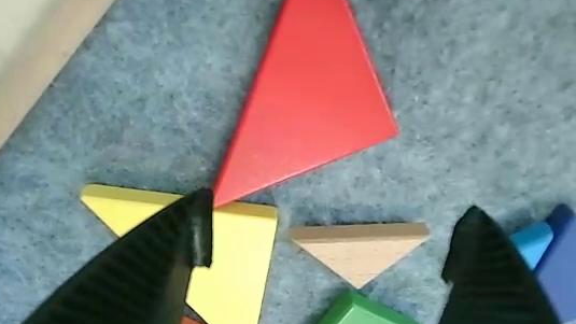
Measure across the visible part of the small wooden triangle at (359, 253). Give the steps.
Physical span ≈ 2.4 cm
Opposite edges: (358, 224), (361, 287)
Apparent span = sqrt((361 - 358)^2 + (287 - 224)^2) = 63 px
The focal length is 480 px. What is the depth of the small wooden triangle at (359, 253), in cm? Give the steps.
Distance = focal length * physical span / apparent span = 480 * 2.4 / 63 = 18.3 cm
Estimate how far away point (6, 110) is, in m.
0.15
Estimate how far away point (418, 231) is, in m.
0.17
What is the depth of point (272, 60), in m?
0.15
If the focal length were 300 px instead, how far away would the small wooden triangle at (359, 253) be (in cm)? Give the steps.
Distance = focal length * physical span / apparent span = 300 * 2.4 / 63 = 11.4 cm
